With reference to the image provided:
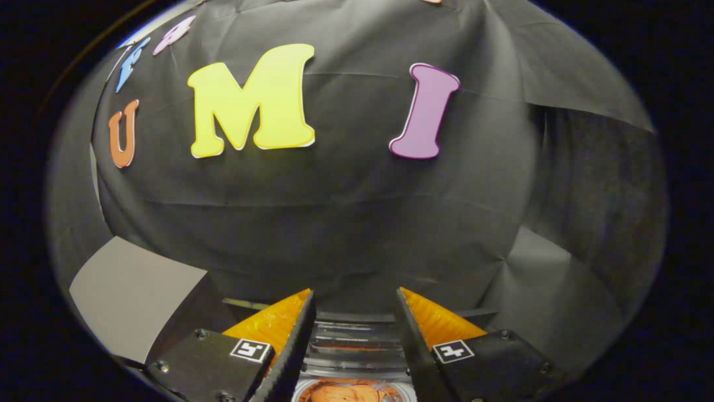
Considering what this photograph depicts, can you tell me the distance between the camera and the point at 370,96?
17.26 inches

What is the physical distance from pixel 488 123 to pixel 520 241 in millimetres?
386

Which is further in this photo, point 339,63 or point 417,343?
point 339,63

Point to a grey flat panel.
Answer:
(131,296)

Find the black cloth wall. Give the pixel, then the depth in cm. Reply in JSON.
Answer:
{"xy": [341, 233], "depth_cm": 58.9}

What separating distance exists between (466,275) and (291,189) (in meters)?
0.61

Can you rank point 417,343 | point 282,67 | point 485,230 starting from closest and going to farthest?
point 417,343
point 282,67
point 485,230

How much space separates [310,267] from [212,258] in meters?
0.38

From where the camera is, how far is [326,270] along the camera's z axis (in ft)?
2.06

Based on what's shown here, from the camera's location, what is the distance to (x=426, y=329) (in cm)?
8.4

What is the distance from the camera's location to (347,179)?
0.53 m

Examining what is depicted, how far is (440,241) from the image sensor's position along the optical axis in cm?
58.7

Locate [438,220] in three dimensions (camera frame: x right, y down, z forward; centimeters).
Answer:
(23.6, 6.3, 57.6)

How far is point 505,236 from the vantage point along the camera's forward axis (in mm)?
503

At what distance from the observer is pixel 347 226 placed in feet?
1.91

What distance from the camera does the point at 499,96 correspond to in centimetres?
38.5

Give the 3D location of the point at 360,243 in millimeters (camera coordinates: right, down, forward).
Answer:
(9, 142, 603)

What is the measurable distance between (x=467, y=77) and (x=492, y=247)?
55.7 centimetres

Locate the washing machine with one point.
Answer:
[358,345]
